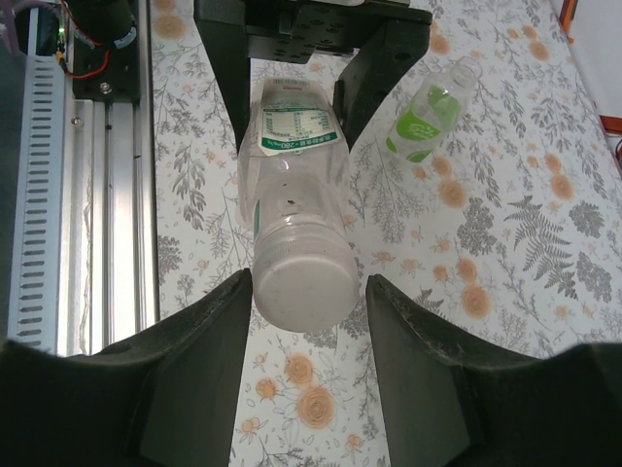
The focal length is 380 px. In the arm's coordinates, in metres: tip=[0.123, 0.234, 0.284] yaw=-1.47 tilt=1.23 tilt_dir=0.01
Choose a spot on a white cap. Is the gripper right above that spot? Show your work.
White cap: pixel (305, 277)
Spot straight below the gripper: (308, 281)
Offset right in the image ≈ -0.004 m
Offset up in the image ≈ -0.003 m
Image right, in the arm's axes = (cos(yaw), sin(yaw)) = (cos(-1.47), sin(-1.47)) = (0.101, -0.995)
Image up, in the arm's axes = (-sin(yaw), cos(yaw)) = (0.995, 0.101)
Move = offset right × image right + offset up × image up = -0.004 × (0.101, -0.995) + (-0.003) × (0.995, 0.101) = (-0.003, 0.004) m
Goal = tip + move = (0.123, 0.234) + (-0.003, 0.004) = (0.120, 0.238) m
Length of the move = √((-0.003)² + 0.004²) = 0.005 m
Lined up (within 0.02 m)? 0.005 < 0.02, so yes
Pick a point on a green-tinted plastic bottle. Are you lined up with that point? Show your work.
Green-tinted plastic bottle: pixel (434, 109)
Spot straight below the gripper: (308, 281)
Offset right in the image ≈ 0.176 m
Offset up in the image ≈ 0.232 m
Image right, in the arm's axes = (cos(yaw), sin(yaw)) = (cos(-1.47), sin(-1.47)) = (0.101, -0.995)
Image up, in the arm's axes = (-sin(yaw), cos(yaw)) = (0.995, 0.101)
Move = offset right × image right + offset up × image up = 0.176 × (0.101, -0.995) + 0.232 × (0.995, 0.101) = (0.249, -0.152) m
Goal = tip + move = (0.123, 0.234) + (0.249, -0.152) = (0.372, 0.082) m
Length of the move = √(0.249² + (-0.152)²) = 0.292 m
Lined up (within 0.02 m)? 0.292 ≥ 0.02, so no
